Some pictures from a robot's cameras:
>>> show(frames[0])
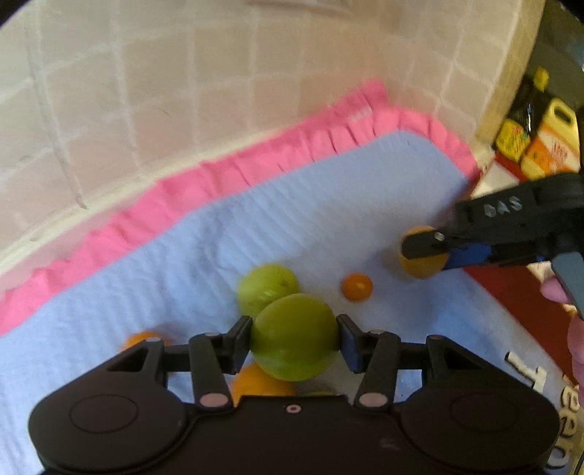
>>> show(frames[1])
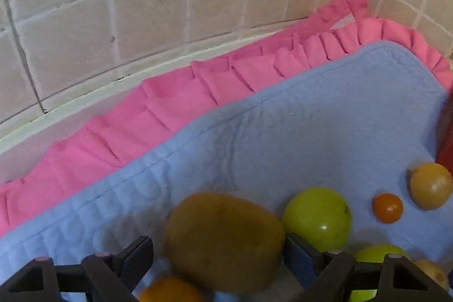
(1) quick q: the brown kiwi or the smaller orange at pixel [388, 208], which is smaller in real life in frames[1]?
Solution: The smaller orange
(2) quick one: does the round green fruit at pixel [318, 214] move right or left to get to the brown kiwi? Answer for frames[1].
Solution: Left
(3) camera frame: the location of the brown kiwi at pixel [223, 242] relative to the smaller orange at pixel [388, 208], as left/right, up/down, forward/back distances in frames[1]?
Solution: Left: 13.0 cm, down: 0.4 cm, back: 5.7 cm
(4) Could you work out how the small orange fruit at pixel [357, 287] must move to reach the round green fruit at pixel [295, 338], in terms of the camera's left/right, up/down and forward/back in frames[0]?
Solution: Left: 5.2 cm, down: 1.2 cm, back: 9.6 cm
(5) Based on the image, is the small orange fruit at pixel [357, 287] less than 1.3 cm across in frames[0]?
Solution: No
